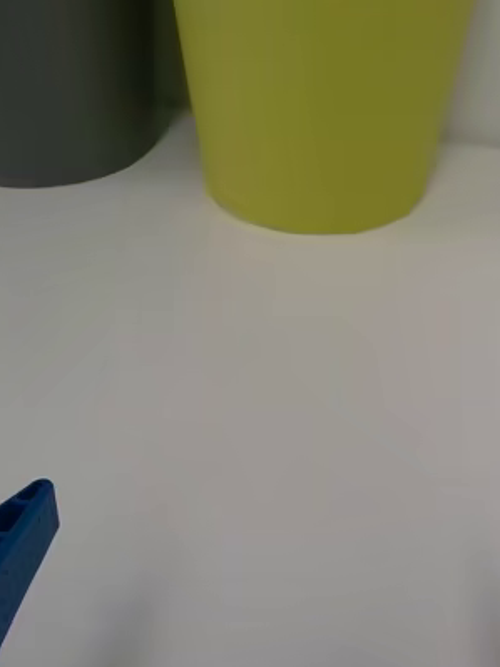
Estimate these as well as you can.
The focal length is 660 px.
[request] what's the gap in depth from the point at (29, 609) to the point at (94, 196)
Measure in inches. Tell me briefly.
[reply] 8.7 inches.
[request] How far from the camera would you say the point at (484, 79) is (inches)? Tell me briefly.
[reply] The depth is 19.0 inches.
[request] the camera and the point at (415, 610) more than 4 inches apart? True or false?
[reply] True.
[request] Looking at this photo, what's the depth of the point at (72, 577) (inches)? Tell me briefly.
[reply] Roughly 9.3 inches.
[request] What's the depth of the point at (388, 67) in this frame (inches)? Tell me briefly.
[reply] That's 13.3 inches.
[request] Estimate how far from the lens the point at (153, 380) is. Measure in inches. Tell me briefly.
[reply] Looks like 12.3 inches.
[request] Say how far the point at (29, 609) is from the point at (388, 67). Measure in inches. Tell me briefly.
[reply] Best guess: 11.7 inches.
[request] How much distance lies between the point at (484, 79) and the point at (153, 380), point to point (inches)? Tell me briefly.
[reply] Roughly 13.9 inches in a straight line.
